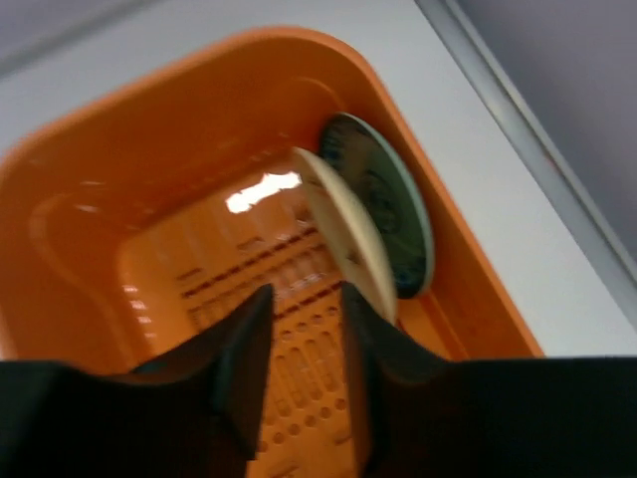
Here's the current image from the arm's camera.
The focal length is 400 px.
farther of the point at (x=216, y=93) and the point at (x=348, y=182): point at (x=348, y=182)
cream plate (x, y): (x=351, y=227)
